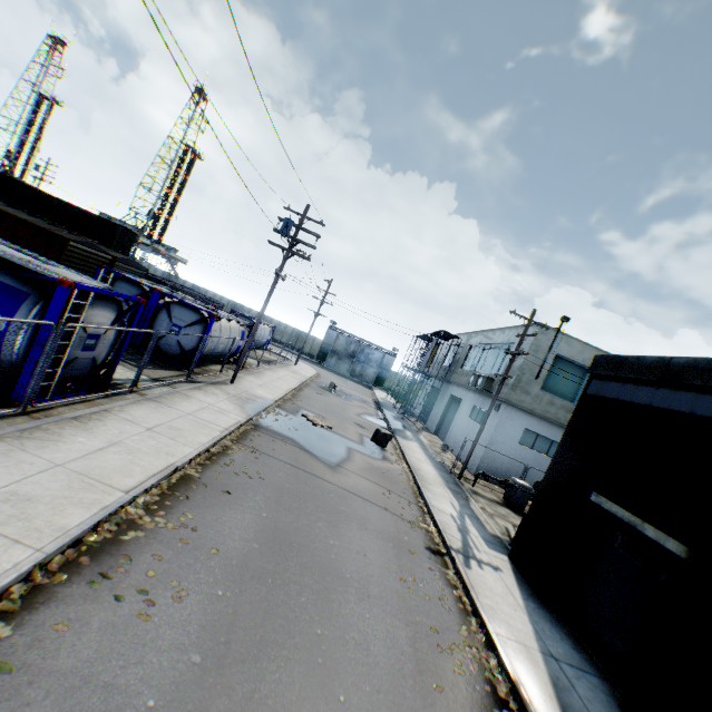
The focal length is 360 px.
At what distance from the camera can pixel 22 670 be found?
366 cm

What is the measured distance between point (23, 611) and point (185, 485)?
3930 mm

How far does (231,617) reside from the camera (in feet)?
17.4

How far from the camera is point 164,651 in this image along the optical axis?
14.5ft

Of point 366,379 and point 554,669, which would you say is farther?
point 366,379

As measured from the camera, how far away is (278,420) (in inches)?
636

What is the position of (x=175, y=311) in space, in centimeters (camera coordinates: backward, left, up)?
(-1716, 870, 213)

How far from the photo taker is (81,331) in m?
8.83

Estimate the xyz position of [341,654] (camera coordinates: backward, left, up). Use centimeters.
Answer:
(-549, 22, -461)

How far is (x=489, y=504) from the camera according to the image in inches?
669

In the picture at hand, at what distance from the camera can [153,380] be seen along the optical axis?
535 inches

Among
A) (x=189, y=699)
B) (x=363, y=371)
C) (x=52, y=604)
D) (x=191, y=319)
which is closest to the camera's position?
(x=189, y=699)

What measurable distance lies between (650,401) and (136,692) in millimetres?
9423

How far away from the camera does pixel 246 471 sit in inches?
395

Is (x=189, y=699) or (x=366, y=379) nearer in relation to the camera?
(x=189, y=699)

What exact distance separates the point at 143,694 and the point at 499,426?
20619 mm

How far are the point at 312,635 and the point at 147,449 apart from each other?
18.5 ft

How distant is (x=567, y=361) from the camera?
2137 centimetres

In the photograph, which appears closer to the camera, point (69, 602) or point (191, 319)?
point (69, 602)

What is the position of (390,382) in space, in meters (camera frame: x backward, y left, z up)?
(-56.41, -5.45, -4.27)

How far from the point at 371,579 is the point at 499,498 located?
45.1 ft

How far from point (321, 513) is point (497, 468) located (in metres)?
15.4

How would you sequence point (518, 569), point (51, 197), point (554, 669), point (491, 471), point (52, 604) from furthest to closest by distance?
1. point (51, 197)
2. point (491, 471)
3. point (518, 569)
4. point (554, 669)
5. point (52, 604)
